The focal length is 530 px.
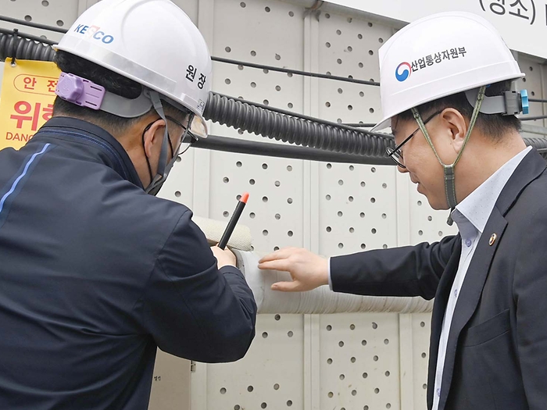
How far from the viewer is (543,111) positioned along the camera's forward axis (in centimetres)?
184

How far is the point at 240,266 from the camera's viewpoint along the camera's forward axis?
101 centimetres

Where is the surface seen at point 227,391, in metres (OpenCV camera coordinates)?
(-0.11, 0.44, 1.24)

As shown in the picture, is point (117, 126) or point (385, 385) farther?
point (385, 385)

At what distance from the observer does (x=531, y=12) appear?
3.89ft

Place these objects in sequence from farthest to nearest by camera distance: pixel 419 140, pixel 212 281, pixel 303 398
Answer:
pixel 303 398 > pixel 419 140 > pixel 212 281

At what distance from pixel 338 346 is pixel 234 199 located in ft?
1.55

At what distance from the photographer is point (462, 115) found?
0.83m

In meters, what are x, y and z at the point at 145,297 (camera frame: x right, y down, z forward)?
(-0.14, 0.10, 0.59)

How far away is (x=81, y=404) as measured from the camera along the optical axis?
0.56 m

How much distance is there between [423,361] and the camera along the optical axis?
4.98 feet

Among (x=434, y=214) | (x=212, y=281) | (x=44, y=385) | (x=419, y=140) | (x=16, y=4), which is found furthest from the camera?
(x=434, y=214)

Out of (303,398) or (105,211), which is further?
(303,398)

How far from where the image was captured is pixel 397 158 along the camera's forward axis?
3.08 feet

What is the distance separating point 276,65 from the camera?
139 cm

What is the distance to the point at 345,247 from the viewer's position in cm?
143

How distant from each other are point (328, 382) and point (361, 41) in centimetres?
93

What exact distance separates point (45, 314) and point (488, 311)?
54 centimetres

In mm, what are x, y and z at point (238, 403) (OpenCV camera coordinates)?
(-83, 472, 1250)

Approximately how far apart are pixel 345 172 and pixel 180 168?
460 millimetres

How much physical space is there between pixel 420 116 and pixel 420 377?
907 millimetres

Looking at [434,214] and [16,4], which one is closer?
[16,4]

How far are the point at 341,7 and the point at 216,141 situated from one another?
2.02 ft
